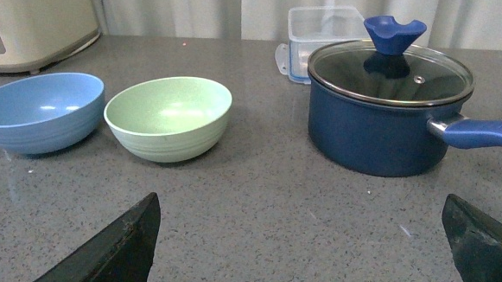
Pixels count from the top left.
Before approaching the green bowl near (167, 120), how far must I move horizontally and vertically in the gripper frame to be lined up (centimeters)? You'd move 13.1 centimeters left and 13.8 centimeters down.
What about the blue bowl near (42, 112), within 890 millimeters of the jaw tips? Yes
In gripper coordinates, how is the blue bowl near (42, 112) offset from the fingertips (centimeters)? It's 29.5 centimeters left, 13.5 centimeters down and 30.8 centimeters forward.
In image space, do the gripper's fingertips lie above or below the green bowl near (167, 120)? In the image, the gripper's fingertips are below the green bowl near (167, 120).
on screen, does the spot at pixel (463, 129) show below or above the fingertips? The spot at pixel (463, 129) appears above the fingertips in the image.
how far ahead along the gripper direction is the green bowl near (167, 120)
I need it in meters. 0.294 meters.
